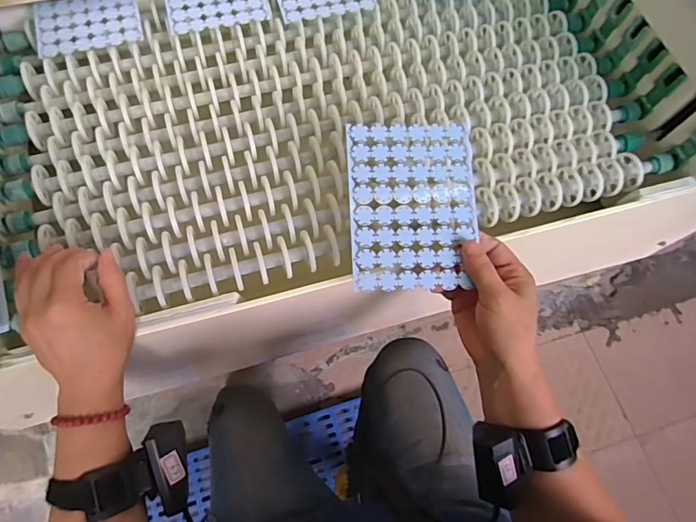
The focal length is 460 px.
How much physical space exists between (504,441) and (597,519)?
10.5cm

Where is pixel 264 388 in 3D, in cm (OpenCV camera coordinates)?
(-23.4, 35.3, 125.2)

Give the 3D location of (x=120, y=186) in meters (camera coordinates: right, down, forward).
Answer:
(-0.233, -0.076, 0.447)

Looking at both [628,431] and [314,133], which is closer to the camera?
[314,133]

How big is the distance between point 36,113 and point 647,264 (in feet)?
5.523

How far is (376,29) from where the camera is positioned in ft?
1.856

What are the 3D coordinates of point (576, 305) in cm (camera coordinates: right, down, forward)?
(69.9, 13.7, 148.1)

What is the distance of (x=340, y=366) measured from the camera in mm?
1307

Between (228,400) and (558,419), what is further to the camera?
(228,400)

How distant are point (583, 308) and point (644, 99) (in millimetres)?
1056

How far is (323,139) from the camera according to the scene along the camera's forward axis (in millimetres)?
495

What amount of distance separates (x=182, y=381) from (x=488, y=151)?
0.510 meters

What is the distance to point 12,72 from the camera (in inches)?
19.23

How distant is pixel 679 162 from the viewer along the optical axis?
53.3 centimetres

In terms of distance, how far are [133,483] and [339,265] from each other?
255mm

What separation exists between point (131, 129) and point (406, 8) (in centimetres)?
36.6

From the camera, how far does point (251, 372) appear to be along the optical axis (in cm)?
126.1

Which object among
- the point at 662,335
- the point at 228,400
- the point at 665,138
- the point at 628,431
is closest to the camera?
the point at 665,138

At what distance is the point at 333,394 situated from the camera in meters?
1.281

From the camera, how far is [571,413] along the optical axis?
4.463 feet

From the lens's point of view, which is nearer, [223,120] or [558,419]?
[558,419]

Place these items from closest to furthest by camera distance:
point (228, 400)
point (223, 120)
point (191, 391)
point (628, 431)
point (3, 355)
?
point (3, 355), point (223, 120), point (228, 400), point (191, 391), point (628, 431)

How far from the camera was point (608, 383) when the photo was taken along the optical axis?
1.388 meters
